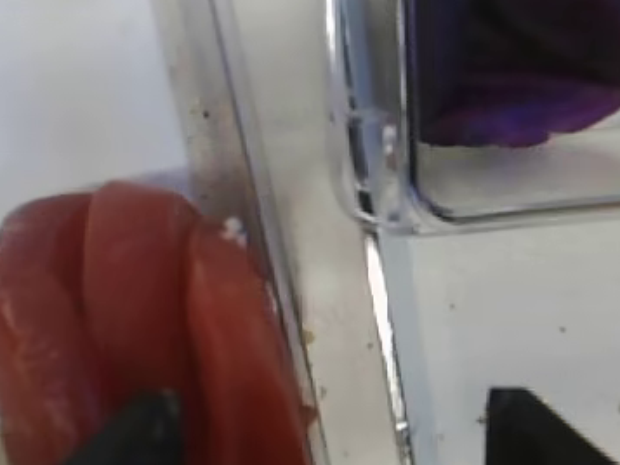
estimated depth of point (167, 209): 15 cm
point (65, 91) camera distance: 19 cm
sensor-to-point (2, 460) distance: 15 cm
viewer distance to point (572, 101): 18 cm
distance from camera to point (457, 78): 17 cm
